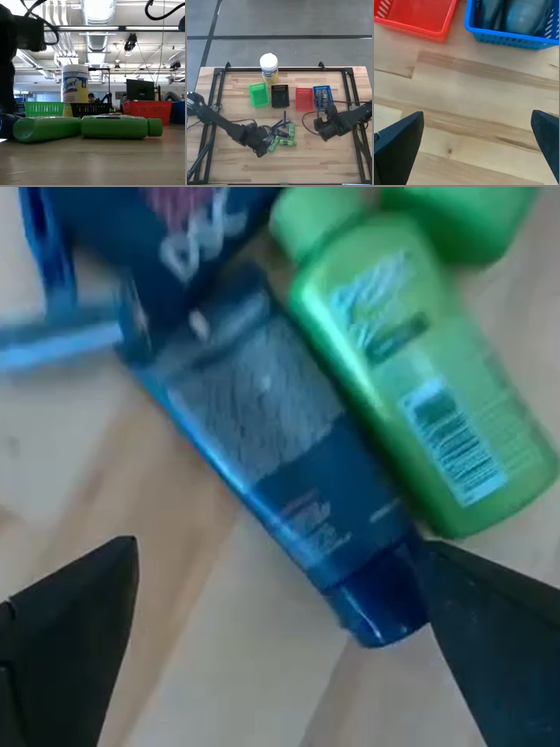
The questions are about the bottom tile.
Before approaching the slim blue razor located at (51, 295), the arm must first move 5.7 cm left and 5.4 cm up.
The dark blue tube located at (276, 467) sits 2.6 cm from the gripper's fingertips.
